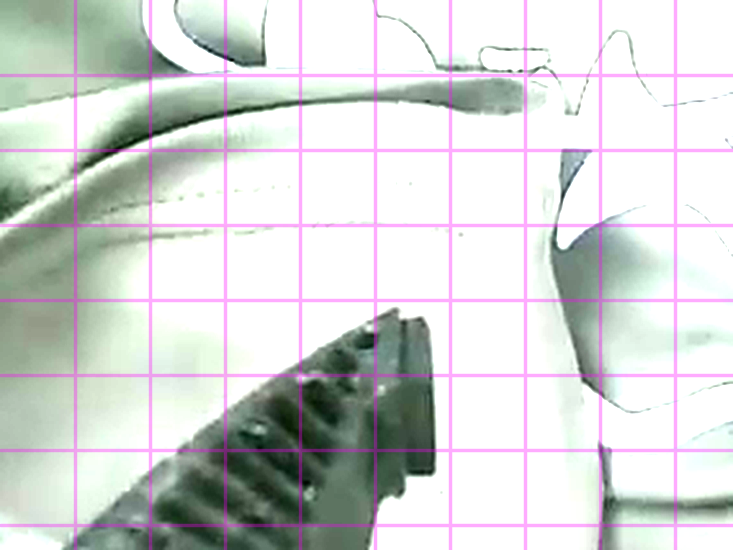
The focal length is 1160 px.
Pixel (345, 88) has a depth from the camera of 0.18 meters.
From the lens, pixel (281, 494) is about 0.10 meters away.
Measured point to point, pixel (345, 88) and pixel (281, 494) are 0.09 meters apart.
